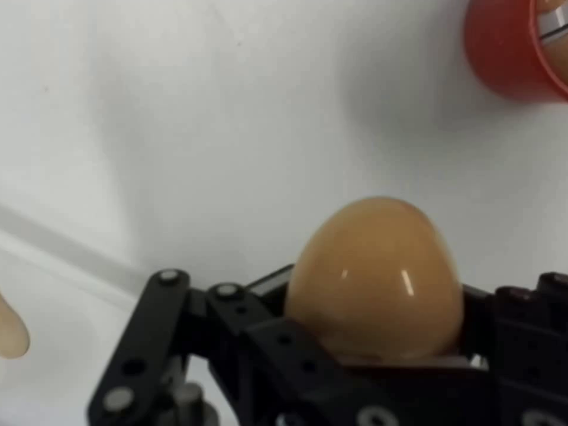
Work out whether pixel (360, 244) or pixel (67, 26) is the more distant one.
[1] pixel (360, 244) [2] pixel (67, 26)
[2] pixel (67, 26)
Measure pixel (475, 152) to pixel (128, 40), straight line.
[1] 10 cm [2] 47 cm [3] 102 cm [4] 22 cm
[4] 22 cm
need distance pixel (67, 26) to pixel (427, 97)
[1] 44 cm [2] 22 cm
[2] 22 cm
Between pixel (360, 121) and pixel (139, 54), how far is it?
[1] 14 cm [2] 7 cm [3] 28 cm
[1] 14 cm
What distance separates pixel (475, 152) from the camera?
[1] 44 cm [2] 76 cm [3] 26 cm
[3] 26 cm
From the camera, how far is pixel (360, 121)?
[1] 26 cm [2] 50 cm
[1] 26 cm
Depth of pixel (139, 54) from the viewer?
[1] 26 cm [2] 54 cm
[1] 26 cm
